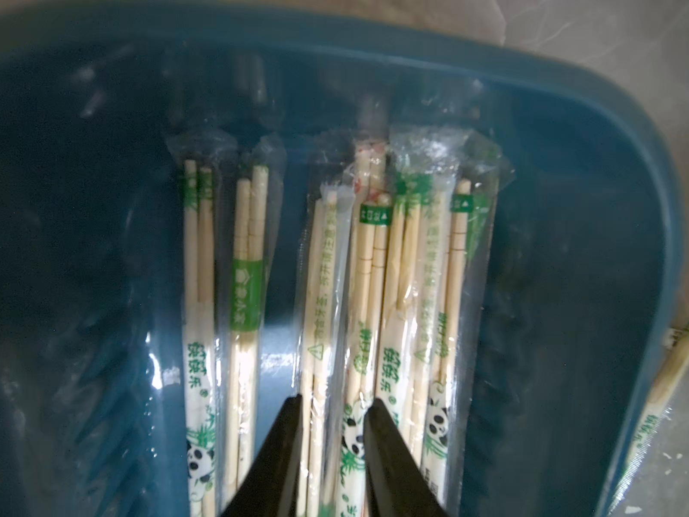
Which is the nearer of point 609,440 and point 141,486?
point 609,440

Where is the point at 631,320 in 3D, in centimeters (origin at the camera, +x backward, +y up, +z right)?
(-8.3, -1.6, 7.7)

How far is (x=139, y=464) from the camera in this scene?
109mm

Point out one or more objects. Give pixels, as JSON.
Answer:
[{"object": "box", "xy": [584, 179]}]

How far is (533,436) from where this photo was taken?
111mm

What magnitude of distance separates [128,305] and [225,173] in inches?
2.15

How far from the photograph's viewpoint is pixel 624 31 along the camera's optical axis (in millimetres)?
130

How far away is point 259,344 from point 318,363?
0.025m

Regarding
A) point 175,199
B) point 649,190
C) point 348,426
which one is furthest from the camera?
point 348,426

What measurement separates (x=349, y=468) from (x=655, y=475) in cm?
23.8

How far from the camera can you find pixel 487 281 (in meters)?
0.125

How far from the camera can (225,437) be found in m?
0.119

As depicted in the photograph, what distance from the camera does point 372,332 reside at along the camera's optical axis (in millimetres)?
109

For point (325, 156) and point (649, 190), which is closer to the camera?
point (649, 190)

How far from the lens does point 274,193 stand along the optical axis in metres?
0.103

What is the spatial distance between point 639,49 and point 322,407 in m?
0.201

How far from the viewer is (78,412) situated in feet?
0.275

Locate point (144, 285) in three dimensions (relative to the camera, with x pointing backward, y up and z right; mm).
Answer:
(-100, -9, -72)
